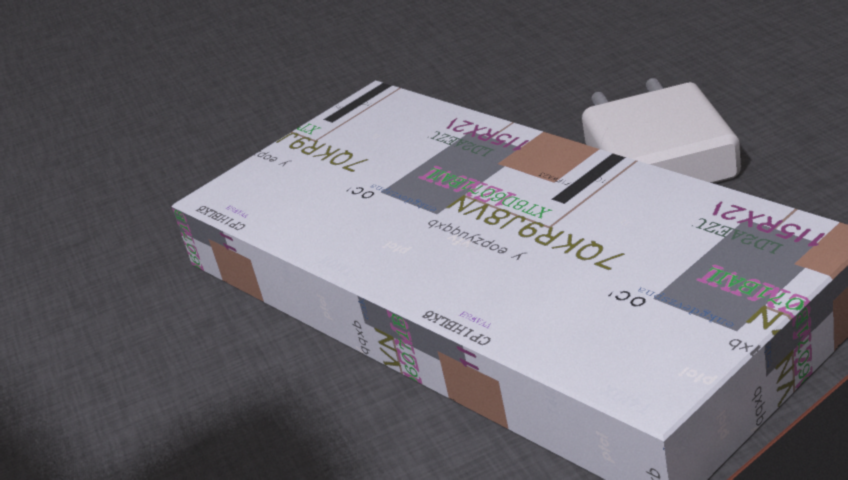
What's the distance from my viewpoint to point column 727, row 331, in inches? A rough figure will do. 12 inches
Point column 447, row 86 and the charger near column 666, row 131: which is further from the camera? point column 447, row 86
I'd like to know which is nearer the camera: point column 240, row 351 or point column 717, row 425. point column 717, row 425
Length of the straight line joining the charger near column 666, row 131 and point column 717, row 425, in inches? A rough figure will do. 5 inches
